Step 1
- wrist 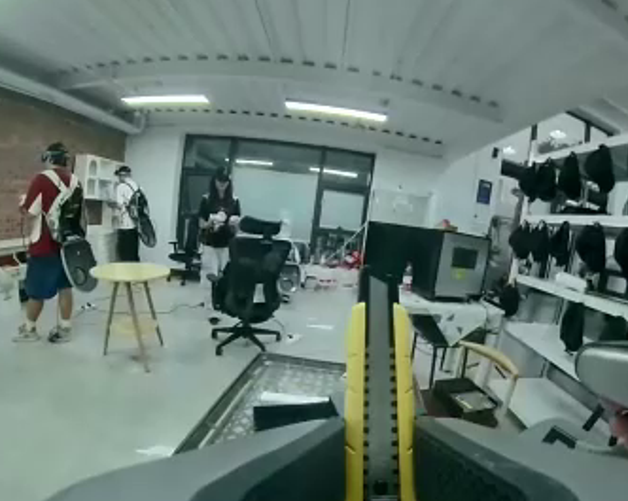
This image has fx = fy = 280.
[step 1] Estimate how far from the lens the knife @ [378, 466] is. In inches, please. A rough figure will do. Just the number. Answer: 3
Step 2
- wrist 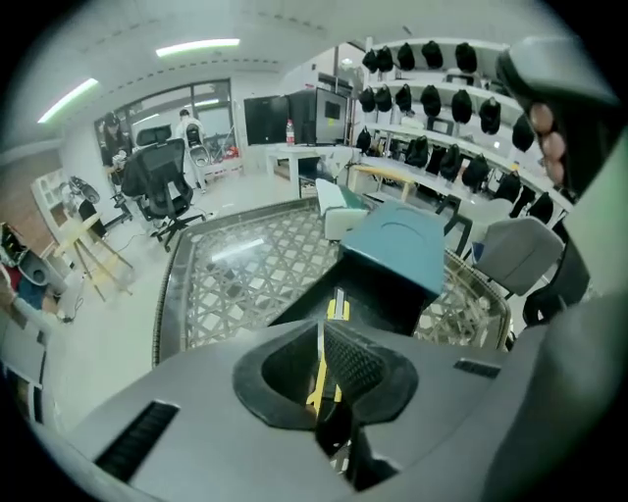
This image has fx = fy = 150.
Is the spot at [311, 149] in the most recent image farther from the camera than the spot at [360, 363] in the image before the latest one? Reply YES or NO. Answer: YES.
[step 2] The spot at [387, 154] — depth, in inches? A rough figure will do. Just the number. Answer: 66
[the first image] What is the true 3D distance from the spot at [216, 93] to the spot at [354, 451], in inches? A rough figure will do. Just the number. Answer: 188
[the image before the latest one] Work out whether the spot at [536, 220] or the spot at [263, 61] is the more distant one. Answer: spot at [263, 61]
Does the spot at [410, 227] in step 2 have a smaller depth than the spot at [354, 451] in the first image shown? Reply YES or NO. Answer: NO.
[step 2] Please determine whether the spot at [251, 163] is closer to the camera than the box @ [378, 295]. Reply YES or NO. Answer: NO.
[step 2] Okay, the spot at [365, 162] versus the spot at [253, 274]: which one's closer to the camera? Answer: spot at [253, 274]
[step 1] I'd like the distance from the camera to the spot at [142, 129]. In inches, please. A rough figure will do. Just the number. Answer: 185
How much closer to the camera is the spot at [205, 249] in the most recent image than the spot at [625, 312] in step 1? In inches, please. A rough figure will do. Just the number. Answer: 20
